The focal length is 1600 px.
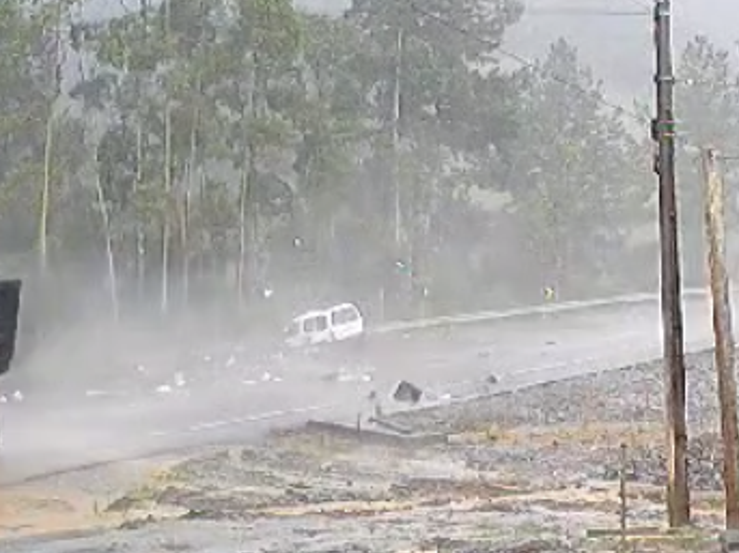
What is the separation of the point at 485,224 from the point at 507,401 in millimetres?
35683

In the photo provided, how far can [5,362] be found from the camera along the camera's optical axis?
28.3 metres

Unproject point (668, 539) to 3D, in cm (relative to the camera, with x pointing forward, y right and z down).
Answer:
(1734, 327, 288)

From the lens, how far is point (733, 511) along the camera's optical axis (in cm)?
1616

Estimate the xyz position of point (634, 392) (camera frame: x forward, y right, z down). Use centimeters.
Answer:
(3858, 643, 283)

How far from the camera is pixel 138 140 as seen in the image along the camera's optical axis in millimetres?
51660

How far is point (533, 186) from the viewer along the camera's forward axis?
7225 centimetres

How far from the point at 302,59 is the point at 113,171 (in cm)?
875

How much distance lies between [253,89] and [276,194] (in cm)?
515

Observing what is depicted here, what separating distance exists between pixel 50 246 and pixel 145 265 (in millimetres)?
3499

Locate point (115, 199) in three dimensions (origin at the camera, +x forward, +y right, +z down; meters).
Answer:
(51.82, -8.04, -2.46)

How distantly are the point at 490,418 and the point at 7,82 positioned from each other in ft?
68.4

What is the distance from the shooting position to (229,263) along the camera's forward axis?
56527 mm

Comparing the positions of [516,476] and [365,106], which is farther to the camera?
[365,106]

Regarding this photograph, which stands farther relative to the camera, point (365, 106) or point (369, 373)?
point (365, 106)

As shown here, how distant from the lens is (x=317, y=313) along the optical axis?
1977 inches

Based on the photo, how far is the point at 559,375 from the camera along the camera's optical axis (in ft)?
139

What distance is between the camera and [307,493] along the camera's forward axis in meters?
25.2

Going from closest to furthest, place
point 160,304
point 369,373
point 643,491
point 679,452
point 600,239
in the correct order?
point 679,452
point 643,491
point 369,373
point 160,304
point 600,239

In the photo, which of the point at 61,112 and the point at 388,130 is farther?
the point at 388,130

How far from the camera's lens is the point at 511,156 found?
6972 centimetres

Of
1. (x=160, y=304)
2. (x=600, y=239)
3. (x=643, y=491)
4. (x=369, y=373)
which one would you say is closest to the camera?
(x=643, y=491)

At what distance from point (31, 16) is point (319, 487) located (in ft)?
87.3
